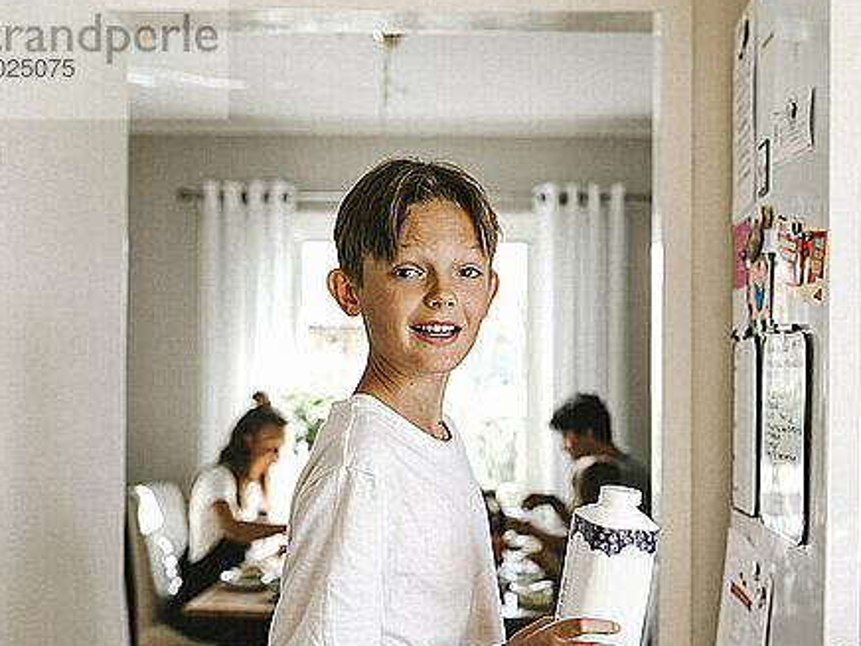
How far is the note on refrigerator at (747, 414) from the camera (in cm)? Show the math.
Endpoints: (746, 335), (745, 514)
Physical span ≈ 32.8 cm
Span in pixels = sqrt((746 - 745)^2 + (514 - 335)^2) = 179 px
Focal length ≈ 1250 px
Distance = focal length * physical span / span in pixels = 1250 * 32.8 / 179 = 229.1 cm
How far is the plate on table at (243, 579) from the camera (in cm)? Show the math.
Endpoints: (220, 579), (273, 579)
Physical span ≈ 19.3 cm
Span in pixels = 273 - 220 = 53 px
Distance = focal length * physical span / span in pixels = 1250 * 19.3 / 53 = 455.2 cm
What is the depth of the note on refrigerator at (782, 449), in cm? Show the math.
Endpoints: (788, 330), (782, 538)
Physical span ≈ 32.4 cm
Span in pixels = sqrt((788 - 782)^2 + (538 - 330)^2) = 208 px
Distance = focal length * physical span / span in pixels = 1250 * 32.4 / 208 = 194.7 cm
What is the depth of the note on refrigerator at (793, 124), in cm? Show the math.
Endpoints: (792, 93), (791, 160)
Physical span ≈ 10.3 cm
Span in pixels = sqrt((792 - 791)^2 + (160 - 93)^2) = 67 px
Distance = focal length * physical span / span in pixels = 1250 * 10.3 / 67 = 192.2 cm
